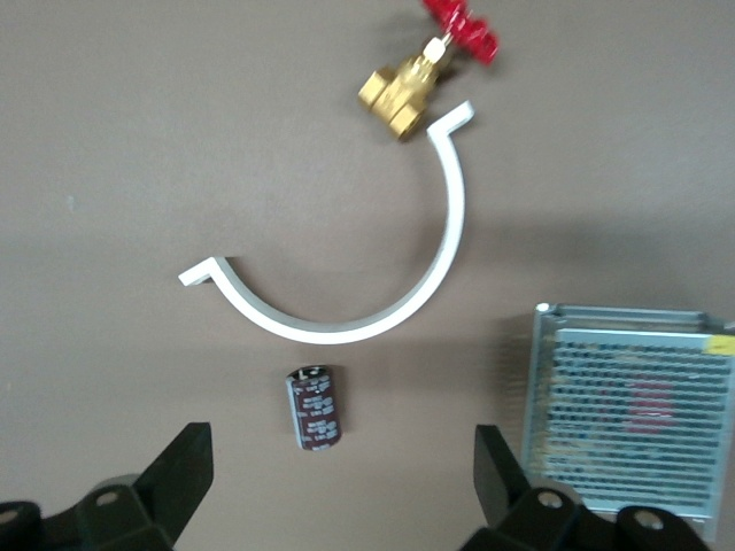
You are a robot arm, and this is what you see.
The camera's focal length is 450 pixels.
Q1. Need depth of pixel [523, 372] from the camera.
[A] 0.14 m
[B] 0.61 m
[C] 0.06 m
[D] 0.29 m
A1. D

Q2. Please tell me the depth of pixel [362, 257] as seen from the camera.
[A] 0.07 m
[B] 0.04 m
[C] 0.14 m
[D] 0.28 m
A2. D

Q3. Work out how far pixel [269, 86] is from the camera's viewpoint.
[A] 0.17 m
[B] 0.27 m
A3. B

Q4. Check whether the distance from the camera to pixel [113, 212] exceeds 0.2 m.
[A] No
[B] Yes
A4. B

